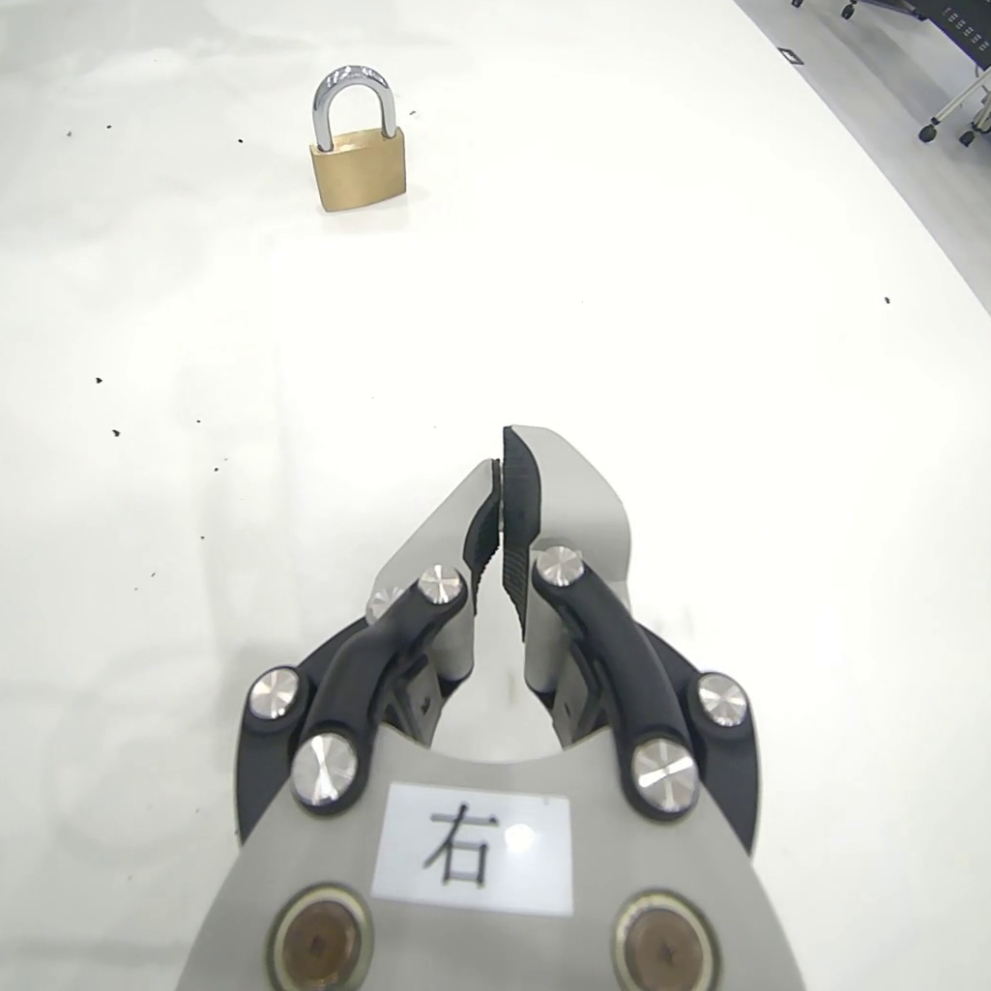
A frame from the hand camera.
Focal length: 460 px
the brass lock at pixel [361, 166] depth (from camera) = 21.8 cm.
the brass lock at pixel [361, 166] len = 6.1 cm.
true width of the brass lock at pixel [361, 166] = 4.1 cm.
